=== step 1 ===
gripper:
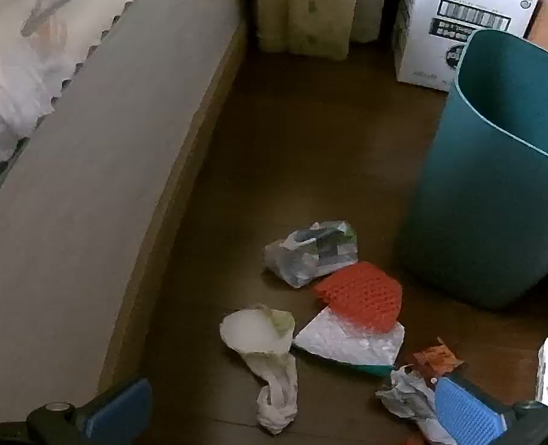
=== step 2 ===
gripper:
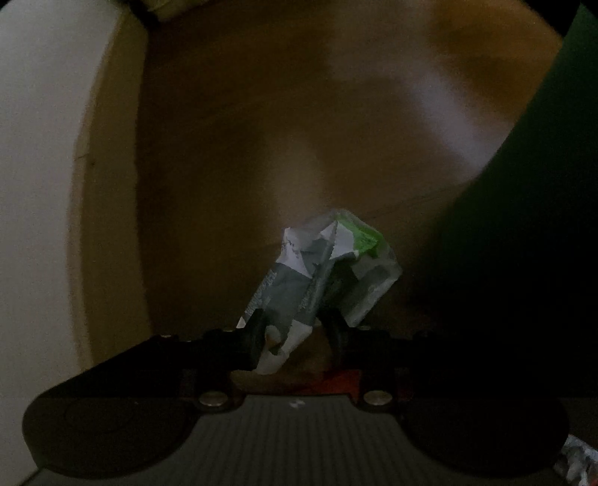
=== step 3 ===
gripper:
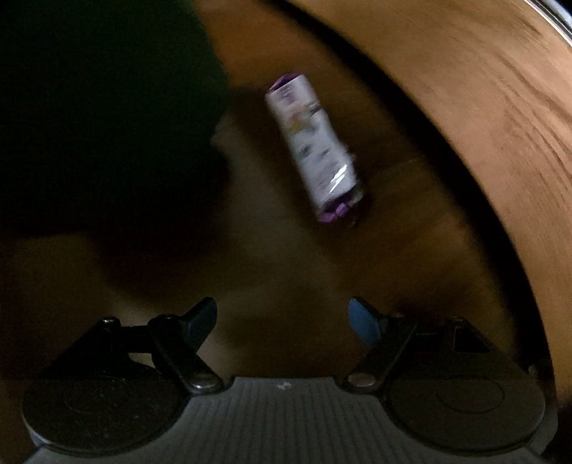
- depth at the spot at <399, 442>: 0.04 meters.
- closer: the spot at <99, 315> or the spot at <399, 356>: The spot at <399, 356>.
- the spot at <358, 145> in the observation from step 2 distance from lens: 0.17 meters.
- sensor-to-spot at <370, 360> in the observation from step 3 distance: 0.07 meters.
